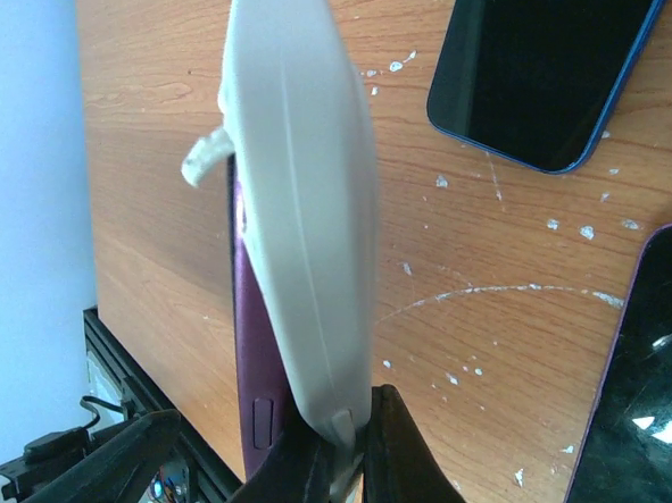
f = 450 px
[INFO] distance from camera to point (101, 396) (cm): 70.8
[INFO] nearest pick (point (558, 97), point (220, 472)): point (558, 97)
[INFO] true distance point (2, 349) to point (220, 472) (cm): 47.1
[INFO] point (602, 329) distance from viewpoint (cm): 15.6
[INFO] point (602, 329) ↔ point (447, 461) distance (cm): 10.5
[INFO] estimated depth of point (2, 349) (cm): 67.5
